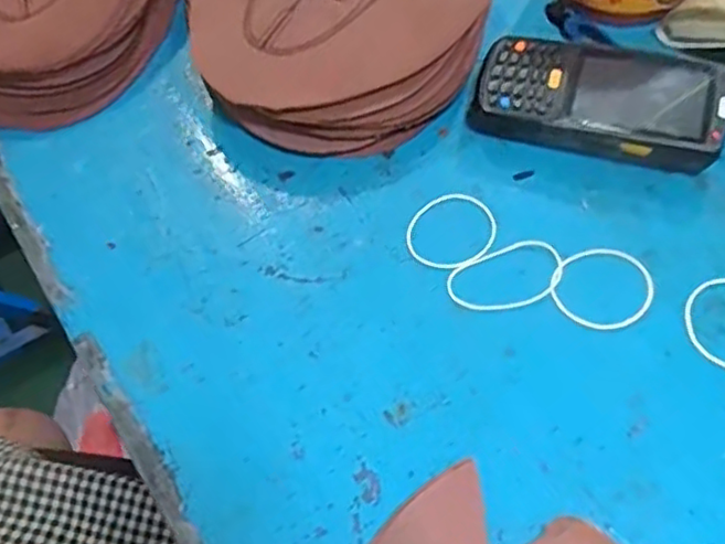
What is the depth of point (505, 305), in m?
0.403
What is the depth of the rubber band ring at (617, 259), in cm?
39.6
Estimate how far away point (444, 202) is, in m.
0.417
